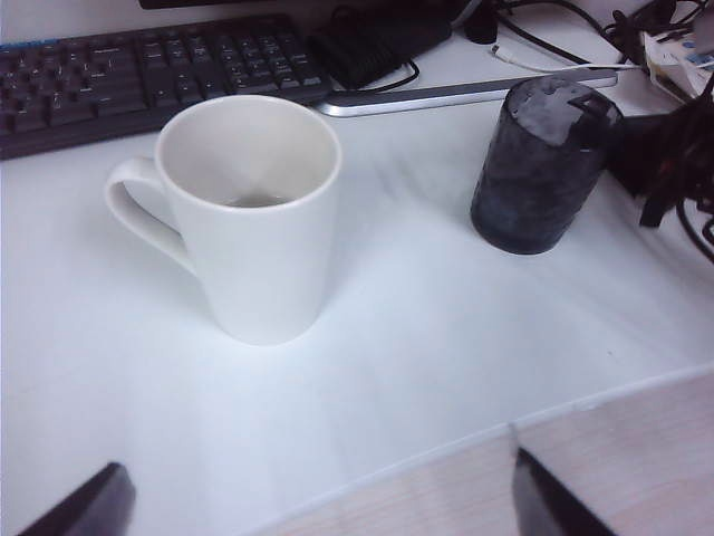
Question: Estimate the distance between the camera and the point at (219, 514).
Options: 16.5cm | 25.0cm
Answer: 25.0cm

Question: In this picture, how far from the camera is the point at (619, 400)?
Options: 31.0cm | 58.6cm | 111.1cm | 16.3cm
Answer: 31.0cm

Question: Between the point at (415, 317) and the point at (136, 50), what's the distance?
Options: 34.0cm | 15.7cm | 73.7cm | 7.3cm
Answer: 34.0cm

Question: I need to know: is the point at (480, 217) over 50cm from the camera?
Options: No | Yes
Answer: No

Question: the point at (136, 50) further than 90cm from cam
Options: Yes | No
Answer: No

